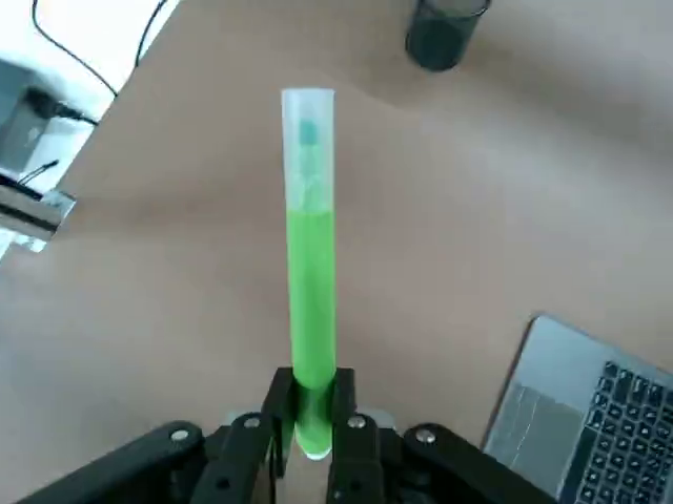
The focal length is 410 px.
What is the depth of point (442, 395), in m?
0.468
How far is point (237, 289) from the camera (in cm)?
49.0
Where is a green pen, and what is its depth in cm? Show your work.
Pixel: (310, 268)
Edges: (288, 273), (334, 273)
Apparent span = 334 − 288 = 46 px
Real span ≈ 1.5 cm
Depth = focal length × real span ÷ apparent span = 410 × 1.5 ÷ 46 = 13.4 cm
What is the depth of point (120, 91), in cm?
53.9
